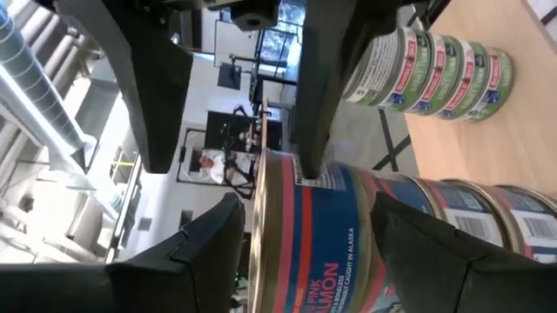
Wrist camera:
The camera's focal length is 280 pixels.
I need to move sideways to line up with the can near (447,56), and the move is 0.148 m right.
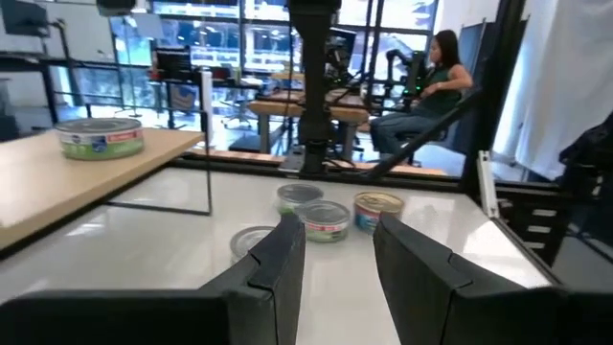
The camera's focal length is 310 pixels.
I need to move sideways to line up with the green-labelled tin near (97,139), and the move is 0.243 m left.
